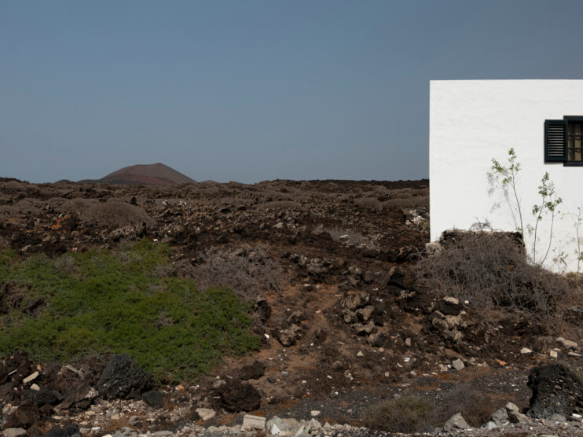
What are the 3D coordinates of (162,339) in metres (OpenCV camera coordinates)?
(-1.73, 1.61, 6.72)

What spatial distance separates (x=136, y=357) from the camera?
6.40 m

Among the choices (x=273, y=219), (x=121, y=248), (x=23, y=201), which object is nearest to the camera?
(x=121, y=248)

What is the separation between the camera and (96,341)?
6.53 metres

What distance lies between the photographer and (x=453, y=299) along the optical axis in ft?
27.2

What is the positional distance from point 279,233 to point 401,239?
2703 millimetres

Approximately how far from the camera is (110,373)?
5947mm

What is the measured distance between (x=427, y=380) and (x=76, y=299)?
5.03 m

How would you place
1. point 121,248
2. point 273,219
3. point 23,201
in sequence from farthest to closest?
1. point 23,201
2. point 273,219
3. point 121,248

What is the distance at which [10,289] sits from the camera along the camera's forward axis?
24.9 ft

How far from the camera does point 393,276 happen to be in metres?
8.81

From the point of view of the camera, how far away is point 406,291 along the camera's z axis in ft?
28.1

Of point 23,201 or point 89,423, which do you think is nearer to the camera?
point 89,423

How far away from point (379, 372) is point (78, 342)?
3.94 metres

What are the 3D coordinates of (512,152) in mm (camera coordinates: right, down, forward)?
(3960, -1190, 9616)

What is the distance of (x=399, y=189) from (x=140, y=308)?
26236 millimetres

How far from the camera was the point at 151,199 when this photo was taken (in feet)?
62.2

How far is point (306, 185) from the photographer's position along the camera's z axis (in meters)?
35.3

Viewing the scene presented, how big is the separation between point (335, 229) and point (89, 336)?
658 centimetres

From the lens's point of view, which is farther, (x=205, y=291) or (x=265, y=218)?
(x=265, y=218)

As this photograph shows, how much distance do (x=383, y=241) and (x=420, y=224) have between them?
9.20ft

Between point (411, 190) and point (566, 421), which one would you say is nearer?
point (566, 421)

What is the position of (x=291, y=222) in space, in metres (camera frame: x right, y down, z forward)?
(-0.02, 0.09, 12.19)
